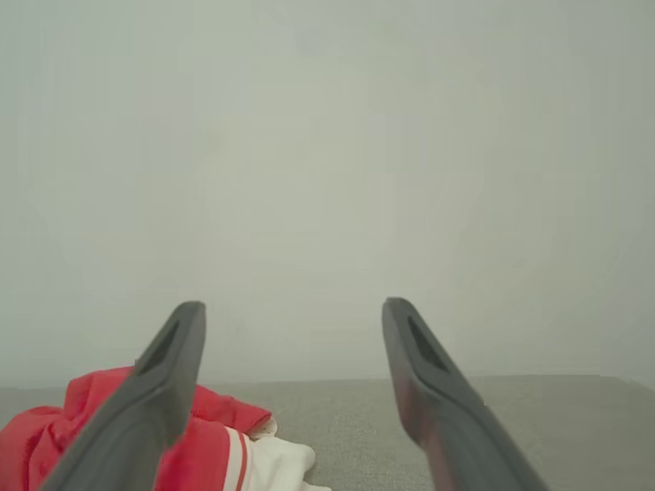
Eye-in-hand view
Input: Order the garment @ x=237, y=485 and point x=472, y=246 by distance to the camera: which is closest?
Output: the garment @ x=237, y=485
